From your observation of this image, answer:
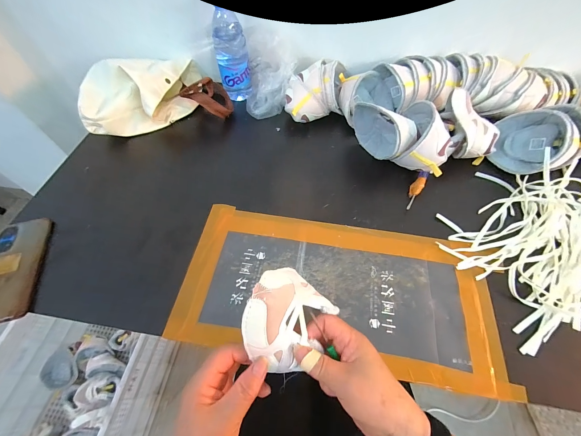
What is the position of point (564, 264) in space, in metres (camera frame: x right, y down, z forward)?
(0.405, 0.068, 0.376)

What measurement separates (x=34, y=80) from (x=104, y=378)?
38.23 inches

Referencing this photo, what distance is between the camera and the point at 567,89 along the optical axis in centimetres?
49.0

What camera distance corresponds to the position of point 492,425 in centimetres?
89.0

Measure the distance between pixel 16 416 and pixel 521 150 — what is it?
155.7 cm

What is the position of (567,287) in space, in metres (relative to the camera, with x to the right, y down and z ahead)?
(0.391, 0.098, 0.360)

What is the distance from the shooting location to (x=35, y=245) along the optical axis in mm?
412

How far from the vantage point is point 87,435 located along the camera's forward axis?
840 millimetres

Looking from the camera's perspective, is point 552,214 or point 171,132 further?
point 171,132

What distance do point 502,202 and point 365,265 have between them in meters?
0.27

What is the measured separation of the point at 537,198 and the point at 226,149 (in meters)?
0.59

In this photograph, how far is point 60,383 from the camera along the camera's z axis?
89.6 centimetres

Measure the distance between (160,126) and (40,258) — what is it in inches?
13.21

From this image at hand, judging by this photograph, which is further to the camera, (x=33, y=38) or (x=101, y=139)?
(x=33, y=38)

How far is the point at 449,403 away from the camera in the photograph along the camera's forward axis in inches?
34.23

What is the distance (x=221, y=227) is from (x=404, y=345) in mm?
318

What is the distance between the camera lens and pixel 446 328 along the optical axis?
0.34 m

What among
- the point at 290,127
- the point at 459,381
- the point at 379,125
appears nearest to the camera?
the point at 459,381

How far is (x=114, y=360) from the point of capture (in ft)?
3.05

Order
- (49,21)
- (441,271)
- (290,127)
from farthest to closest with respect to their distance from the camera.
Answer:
(49,21) > (290,127) > (441,271)

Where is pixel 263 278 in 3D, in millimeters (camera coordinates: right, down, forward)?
(-29, 63, 268)

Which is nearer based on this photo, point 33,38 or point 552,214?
point 552,214

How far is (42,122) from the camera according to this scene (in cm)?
77.0
